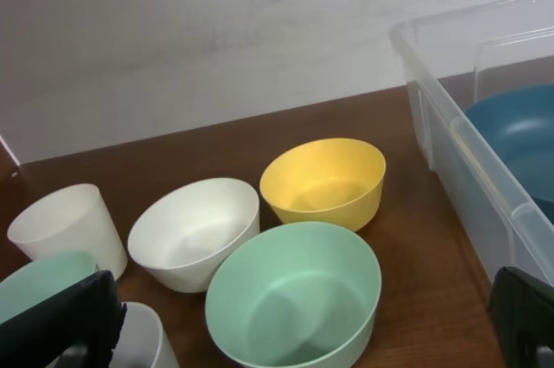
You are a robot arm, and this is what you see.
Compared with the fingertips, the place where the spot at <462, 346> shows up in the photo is lower.
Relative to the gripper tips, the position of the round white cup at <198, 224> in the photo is higher.
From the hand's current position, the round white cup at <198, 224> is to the left.
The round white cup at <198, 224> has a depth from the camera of 39 cm.
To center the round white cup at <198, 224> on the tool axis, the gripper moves 11 cm left and 16 cm down.
